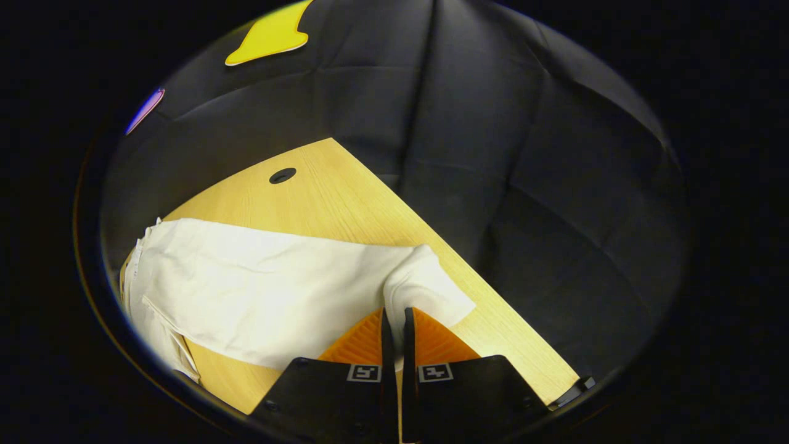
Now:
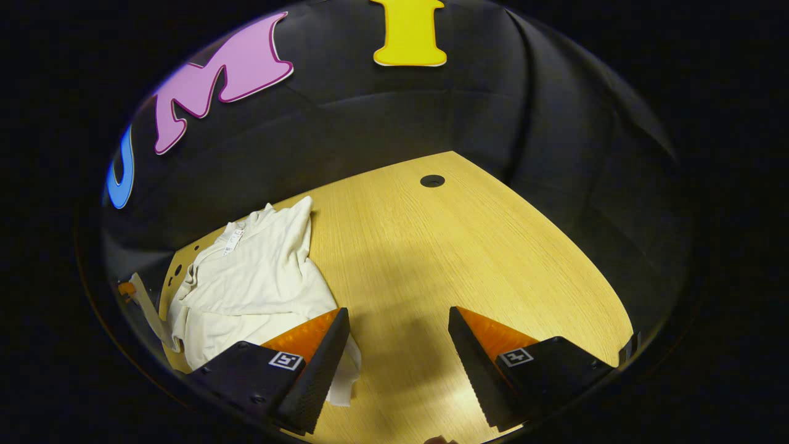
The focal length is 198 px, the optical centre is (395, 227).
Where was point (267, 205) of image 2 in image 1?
[158, 219]
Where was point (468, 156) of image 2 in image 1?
[346, 141]
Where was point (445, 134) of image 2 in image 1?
[316, 121]
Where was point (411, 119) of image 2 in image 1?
[269, 111]
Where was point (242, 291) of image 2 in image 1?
out of view
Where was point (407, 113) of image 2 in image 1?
[264, 105]
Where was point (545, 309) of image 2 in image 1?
hidden
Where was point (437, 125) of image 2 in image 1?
[301, 112]
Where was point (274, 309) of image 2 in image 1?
out of view
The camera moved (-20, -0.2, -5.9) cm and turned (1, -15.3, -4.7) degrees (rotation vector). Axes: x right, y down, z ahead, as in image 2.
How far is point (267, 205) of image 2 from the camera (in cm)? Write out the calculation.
Match in image 1: (158, 219)
Lens distortion: too large to triangulate
Depth by eye ≈ 44.8 cm
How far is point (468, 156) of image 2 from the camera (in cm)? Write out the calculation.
Match in image 1: (346, 141)
Lens distortion: too large to triangulate
Depth by eye ≈ 55.8 cm
